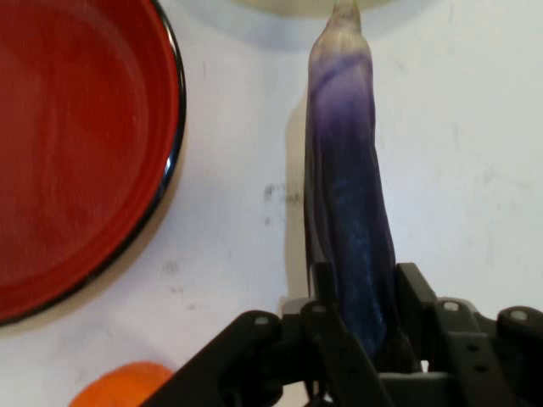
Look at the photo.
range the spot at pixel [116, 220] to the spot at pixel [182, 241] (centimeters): 3.9
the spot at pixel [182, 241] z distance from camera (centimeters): 29.9
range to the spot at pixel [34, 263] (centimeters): 29.9
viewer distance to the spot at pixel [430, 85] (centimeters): 30.7
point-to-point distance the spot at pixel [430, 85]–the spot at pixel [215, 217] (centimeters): 15.0
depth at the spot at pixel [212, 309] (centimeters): 29.1
